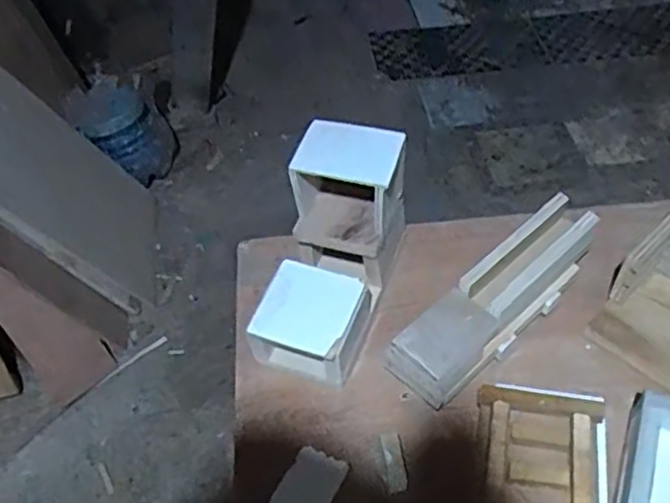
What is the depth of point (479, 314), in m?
0.739
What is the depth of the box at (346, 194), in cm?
79.6
